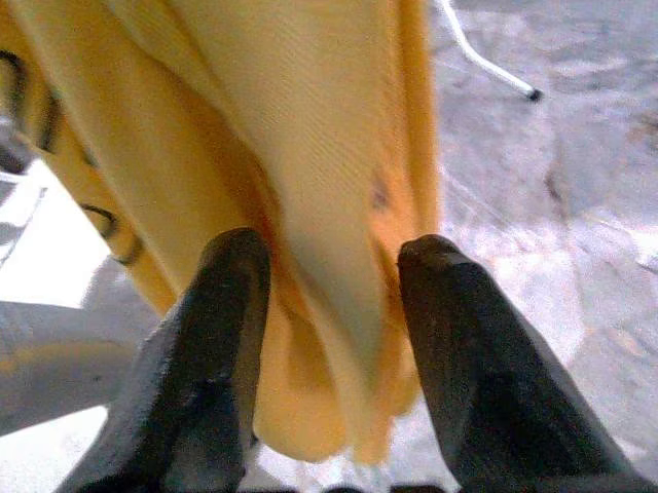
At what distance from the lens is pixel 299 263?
95 mm

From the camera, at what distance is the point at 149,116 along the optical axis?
0.087m

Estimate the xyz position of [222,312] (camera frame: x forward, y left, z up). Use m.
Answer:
(0.067, 0.017, -0.011)

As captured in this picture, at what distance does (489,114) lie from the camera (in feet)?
3.481

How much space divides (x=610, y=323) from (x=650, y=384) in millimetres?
110

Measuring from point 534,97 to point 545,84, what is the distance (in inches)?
2.57

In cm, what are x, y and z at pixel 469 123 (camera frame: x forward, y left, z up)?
(105.8, -36.1, 30.5)

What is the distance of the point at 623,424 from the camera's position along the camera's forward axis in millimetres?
661

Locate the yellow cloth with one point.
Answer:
(329,236)

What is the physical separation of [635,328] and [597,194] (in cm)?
29.8

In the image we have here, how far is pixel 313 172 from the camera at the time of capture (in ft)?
0.253

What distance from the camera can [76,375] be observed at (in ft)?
0.953

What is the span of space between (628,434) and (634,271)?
11.78 inches

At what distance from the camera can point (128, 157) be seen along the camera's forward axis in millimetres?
92

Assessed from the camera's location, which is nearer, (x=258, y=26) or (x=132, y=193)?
(x=258, y=26)

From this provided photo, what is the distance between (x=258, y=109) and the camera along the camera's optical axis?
78 millimetres

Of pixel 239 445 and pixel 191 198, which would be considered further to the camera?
pixel 191 198

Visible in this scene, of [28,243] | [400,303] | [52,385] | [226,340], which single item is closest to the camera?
[226,340]
